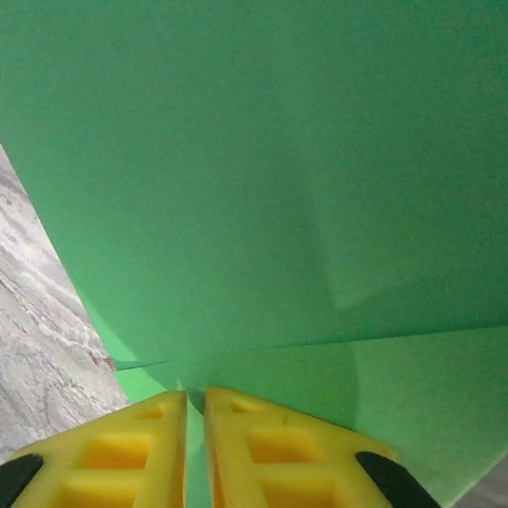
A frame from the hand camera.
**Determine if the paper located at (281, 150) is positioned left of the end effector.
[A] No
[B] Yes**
[A] No

